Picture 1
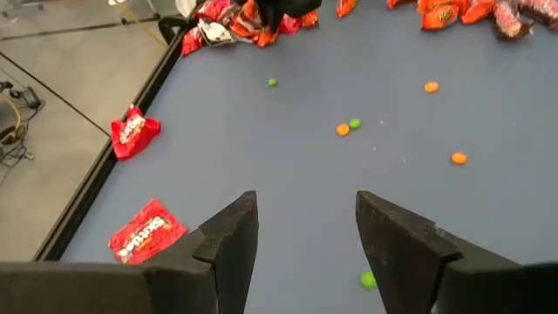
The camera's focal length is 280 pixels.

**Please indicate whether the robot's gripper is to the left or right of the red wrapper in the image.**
right

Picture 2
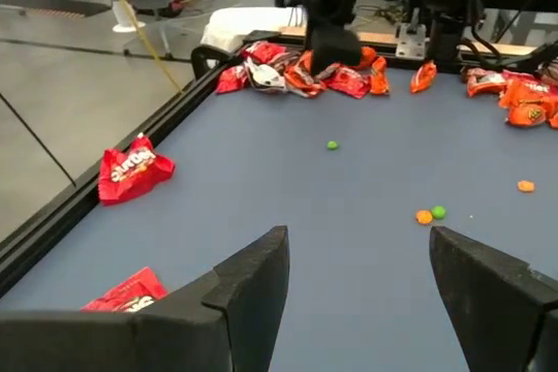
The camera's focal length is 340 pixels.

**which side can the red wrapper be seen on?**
left

